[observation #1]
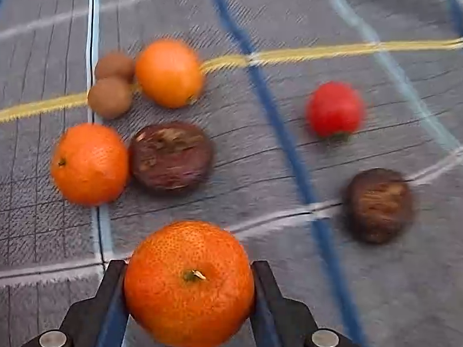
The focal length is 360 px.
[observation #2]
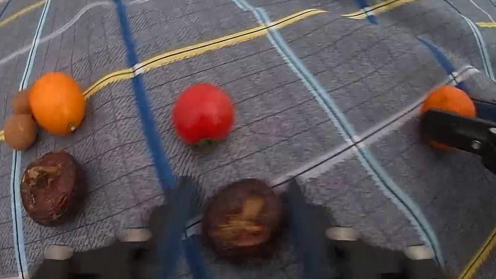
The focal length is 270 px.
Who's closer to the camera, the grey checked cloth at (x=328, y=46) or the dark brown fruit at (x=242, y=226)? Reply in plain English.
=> Of the grey checked cloth at (x=328, y=46) and the dark brown fruit at (x=242, y=226), the shallower in depth is the dark brown fruit.
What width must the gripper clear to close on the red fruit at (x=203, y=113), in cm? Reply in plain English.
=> To grasp the red fruit at (x=203, y=113), the gripper must open about 3.3 cm.
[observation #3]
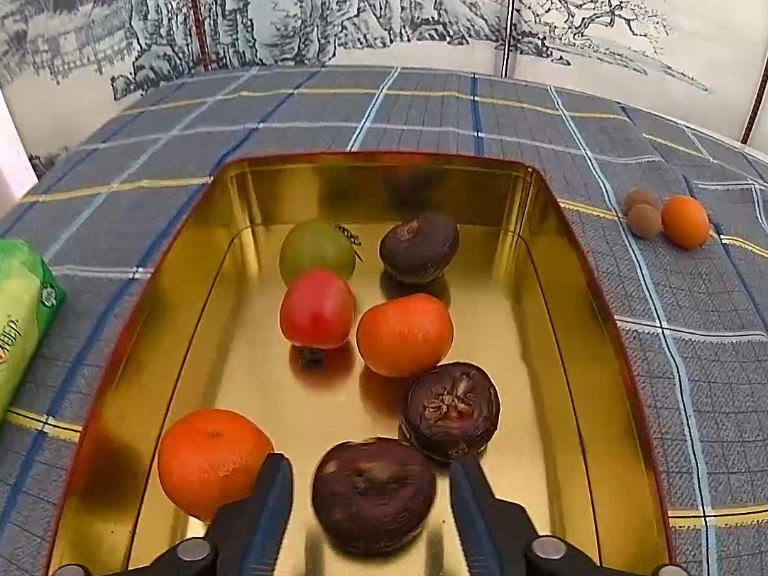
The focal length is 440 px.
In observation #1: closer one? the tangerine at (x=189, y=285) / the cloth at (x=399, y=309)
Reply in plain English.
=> Comparing how far the tangerine at (x=189, y=285) and the cloth at (x=399, y=309) are from the camera, the nearer is the tangerine.
